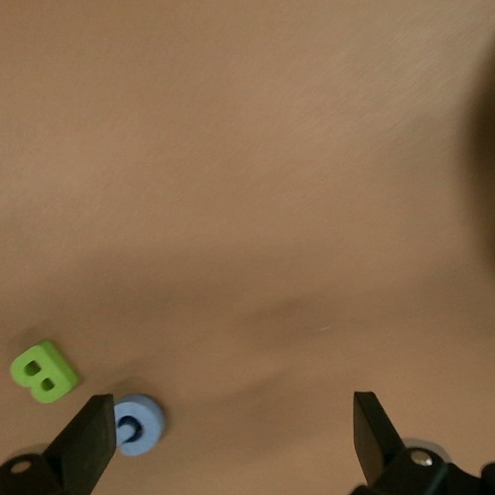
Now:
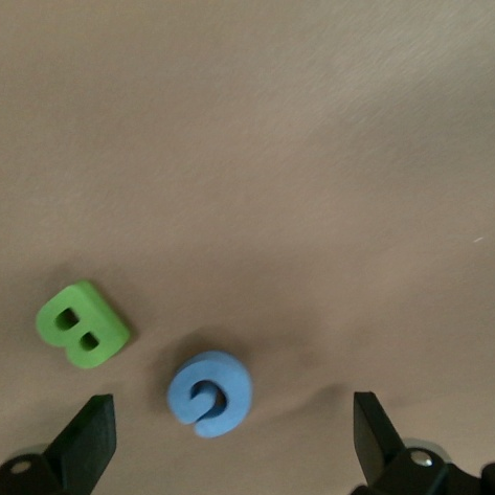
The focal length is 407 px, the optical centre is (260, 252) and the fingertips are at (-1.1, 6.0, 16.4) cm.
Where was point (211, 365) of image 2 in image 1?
[133, 405]
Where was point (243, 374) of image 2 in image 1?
[155, 411]
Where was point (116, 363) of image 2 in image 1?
[67, 399]
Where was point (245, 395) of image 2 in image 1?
[156, 426]
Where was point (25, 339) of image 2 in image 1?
[2, 380]
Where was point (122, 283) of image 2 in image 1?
[73, 343]
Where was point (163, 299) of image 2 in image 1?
[102, 356]
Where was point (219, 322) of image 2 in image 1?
[140, 374]
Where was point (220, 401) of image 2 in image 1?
[138, 431]
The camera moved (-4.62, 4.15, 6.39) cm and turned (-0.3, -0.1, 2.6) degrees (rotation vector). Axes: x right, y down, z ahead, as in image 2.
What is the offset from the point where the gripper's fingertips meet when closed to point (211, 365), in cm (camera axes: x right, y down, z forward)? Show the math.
Same point in image 1: (133, 405)
Lens distortion: small
With the camera's turn undone = (133, 405) rotated by (0.3, 0.1, -2.6) degrees = (141, 408)
Shift in x = 141 - 211 = -70 px
Pixels from centre = 141 - 260 = -119 px
Depth = (focal length · move right - pixels from centre · move ahead) / shift = (407 · (-4.62) - (-119) · 6.39) / (-70) = (-1880.34 - (-760.41)) / (-70) = -1119.93 / (-70) = 16.0 cm
Right of the camera = (x - centre x) · depth / focal length = (211 - 260) · 16.0 / 407 = -1.9 cm
Down from the camera = (y - centre y) · depth / focal length = (365 - 252) · 16.0 / 407 = 4.4 cm
Offset = (right, down, depth) - fingertips = (-1.9, 4.4, 16.0) - (-1.1, 6.0, 16.4) = (-0.8, -1.6, -0.4) cm
Between the fingers? maybe
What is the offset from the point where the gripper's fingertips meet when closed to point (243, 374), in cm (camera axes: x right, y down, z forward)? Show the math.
Same point in image 1: (155, 411)
Lens distortion: small
With the camera's turn undone = (155, 411) rotated by (0.3, 0.1, -2.6) degrees = (163, 413)
Shift in x = 163 - 243 = -80 px
Pixels from centre = 163 - 260 = -97 px
Depth = (focal length · move right - pixels from centre · move ahead) / shift = (407 · (-4.62) - (-97) · 6.39) / (-80) = (-1880.34 - (-619.83)) / (-80) = -1260.51 / (-80) = 15.8 cm
Right of the camera = (x - centre x) · depth / focal length = (243 - 260) · 15.8 / 407 = -0.7 cm
Down from the camera = (y - centre y) · depth / focal length = (374 - 252) · 15.8 / 407 = 4.7 cm
Offset = (right, down, depth) - fingertips = (-0.7, 4.7, 15.8) - (-1.1, 6.0, 16.4) = (0.4, -1.3, -0.6) cm
Between the fingers? maybe
